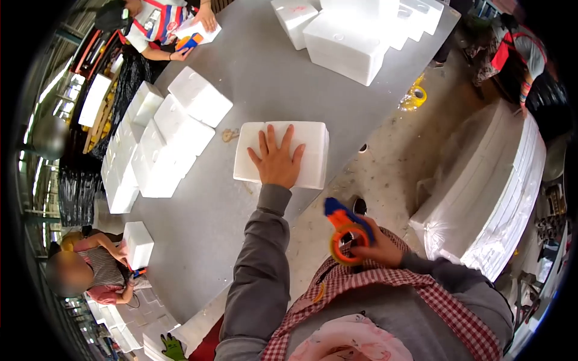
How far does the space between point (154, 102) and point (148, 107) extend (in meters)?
0.04

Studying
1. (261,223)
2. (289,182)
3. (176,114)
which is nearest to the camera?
(261,223)

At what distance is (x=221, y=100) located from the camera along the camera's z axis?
55.3cm

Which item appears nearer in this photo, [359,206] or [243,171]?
[243,171]

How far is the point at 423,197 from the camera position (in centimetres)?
103.8

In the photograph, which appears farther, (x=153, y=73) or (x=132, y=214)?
(x=153, y=73)

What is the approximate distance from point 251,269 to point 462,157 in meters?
1.49

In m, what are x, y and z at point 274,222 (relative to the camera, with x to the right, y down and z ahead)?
(-0.043, 0.085, 0.342)

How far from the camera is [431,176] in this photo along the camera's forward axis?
3.351 ft

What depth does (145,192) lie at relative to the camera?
0.52m

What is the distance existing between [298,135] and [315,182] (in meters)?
0.11

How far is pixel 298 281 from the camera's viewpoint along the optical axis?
1300 mm

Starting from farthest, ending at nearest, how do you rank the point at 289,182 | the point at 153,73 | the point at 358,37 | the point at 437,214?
the point at 153,73 → the point at 437,214 → the point at 358,37 → the point at 289,182

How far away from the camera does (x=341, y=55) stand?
1.368 ft

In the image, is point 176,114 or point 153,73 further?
point 153,73

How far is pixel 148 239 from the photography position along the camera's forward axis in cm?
65.2

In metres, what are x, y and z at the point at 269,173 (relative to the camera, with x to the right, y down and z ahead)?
(-0.059, -0.010, 0.394)

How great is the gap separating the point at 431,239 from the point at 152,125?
1527 mm

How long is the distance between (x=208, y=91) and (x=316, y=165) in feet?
1.33

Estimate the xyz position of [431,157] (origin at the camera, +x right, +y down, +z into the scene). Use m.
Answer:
(0.962, -0.152, 1.065)

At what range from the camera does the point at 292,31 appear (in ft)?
1.52

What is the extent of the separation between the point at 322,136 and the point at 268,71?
38.8 centimetres

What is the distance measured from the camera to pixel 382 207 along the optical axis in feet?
3.84
